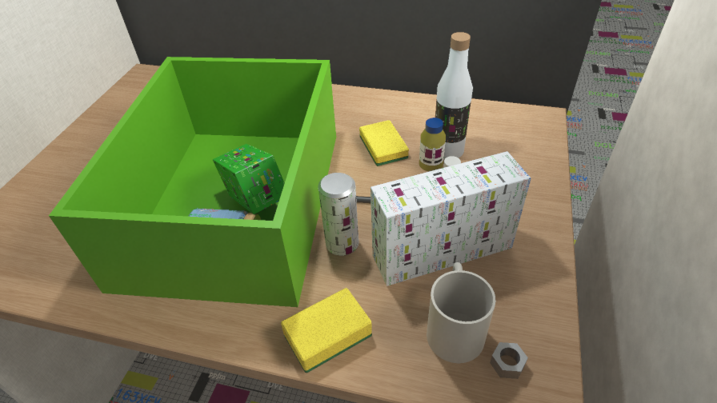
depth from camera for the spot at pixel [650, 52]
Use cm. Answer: 250cm
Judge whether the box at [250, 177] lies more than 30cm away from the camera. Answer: yes
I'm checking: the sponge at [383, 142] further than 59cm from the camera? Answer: yes
